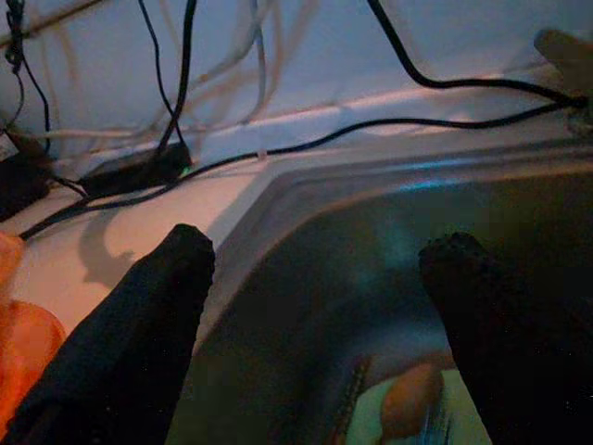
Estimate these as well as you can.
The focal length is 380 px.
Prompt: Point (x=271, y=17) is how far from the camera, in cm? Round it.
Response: 35 cm

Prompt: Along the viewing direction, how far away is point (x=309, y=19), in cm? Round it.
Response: 34 cm

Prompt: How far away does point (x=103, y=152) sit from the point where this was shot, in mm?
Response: 520 mm

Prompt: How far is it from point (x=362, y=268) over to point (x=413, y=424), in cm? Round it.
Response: 12 cm

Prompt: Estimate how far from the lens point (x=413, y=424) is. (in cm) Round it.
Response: 28 cm

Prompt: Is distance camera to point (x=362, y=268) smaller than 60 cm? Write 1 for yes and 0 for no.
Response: 1

